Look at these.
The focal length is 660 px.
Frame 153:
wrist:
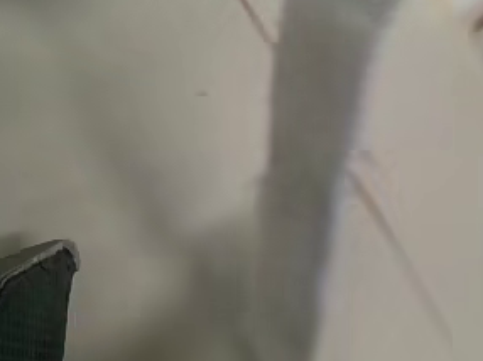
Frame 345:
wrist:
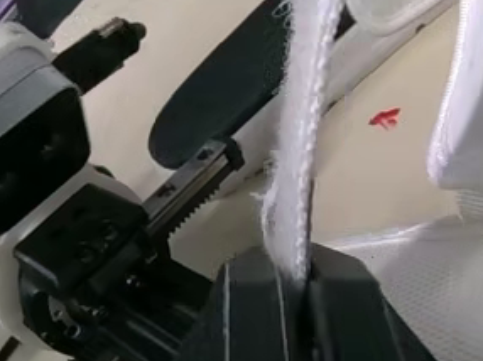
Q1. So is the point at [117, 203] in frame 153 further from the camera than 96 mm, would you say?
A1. yes

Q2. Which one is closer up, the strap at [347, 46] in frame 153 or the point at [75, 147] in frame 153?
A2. strap at [347, 46] in frame 153

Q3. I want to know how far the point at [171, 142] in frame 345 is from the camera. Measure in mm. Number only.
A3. 313

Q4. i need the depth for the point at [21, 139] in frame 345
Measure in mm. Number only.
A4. 173

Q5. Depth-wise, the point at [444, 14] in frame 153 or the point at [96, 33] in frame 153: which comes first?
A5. point at [96, 33] in frame 153

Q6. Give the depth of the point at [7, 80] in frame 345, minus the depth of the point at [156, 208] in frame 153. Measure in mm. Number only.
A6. 31

